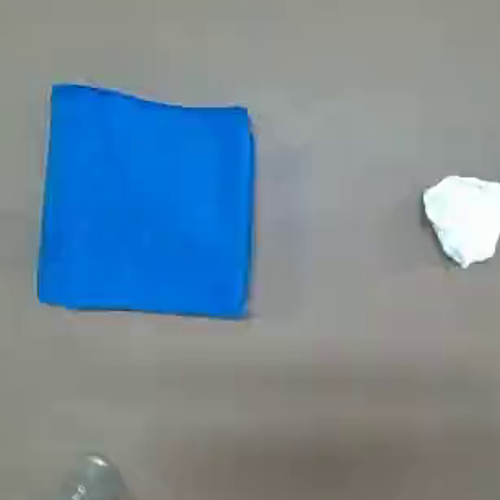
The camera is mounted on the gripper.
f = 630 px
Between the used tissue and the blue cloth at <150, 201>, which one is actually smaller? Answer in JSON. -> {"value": "used tissue"}
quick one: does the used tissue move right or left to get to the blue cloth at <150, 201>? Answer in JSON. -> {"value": "left"}
